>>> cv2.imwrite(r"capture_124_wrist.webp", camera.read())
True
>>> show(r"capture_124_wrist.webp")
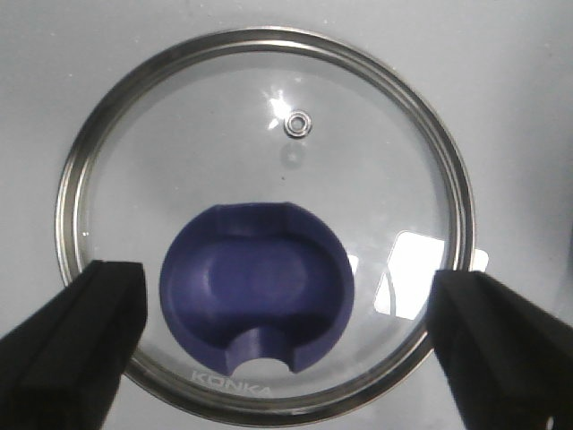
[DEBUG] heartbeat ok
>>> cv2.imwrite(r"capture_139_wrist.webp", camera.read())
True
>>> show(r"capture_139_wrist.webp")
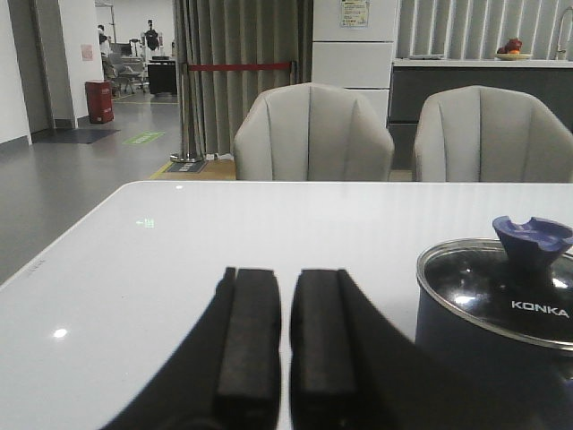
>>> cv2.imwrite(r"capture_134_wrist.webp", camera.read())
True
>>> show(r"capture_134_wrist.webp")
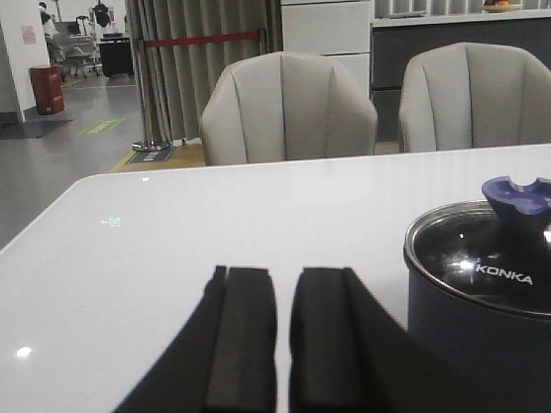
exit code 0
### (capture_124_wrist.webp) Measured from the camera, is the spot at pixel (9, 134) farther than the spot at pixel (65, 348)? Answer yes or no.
Yes

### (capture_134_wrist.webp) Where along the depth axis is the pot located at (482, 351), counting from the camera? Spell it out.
Thirty-two centimetres

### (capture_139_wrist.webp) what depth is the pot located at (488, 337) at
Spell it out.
Thirty centimetres

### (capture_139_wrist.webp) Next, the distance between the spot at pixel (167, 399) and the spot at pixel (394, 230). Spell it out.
Sixty-five centimetres

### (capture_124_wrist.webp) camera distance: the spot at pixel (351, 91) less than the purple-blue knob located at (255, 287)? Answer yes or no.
No

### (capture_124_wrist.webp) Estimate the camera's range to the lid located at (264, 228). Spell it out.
Fourteen centimetres

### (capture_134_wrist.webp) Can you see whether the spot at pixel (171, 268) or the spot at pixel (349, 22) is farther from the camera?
The spot at pixel (349, 22)

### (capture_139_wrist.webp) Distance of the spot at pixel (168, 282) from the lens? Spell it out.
Fifty-four centimetres

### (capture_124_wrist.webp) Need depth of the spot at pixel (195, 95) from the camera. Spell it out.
Eighteen centimetres

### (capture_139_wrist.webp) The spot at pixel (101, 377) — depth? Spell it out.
Thirty-eight centimetres

